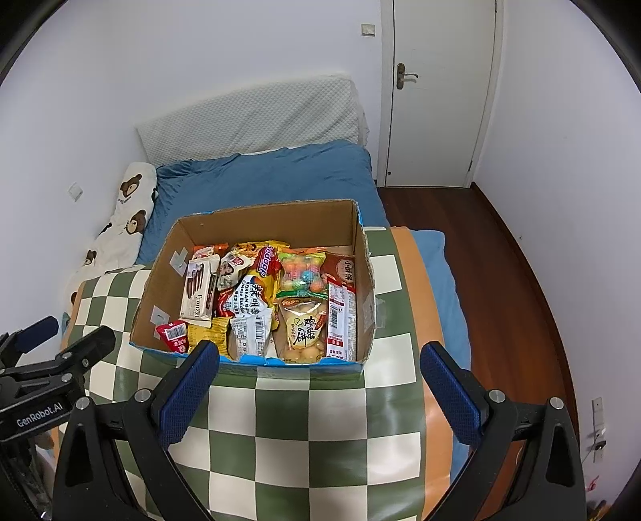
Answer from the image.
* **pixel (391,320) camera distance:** 0.38 meters
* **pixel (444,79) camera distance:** 1.08 meters
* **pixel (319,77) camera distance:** 1.14 meters
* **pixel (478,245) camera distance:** 1.47 meters
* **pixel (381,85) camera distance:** 1.20 meters
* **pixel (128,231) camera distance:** 1.07 meters
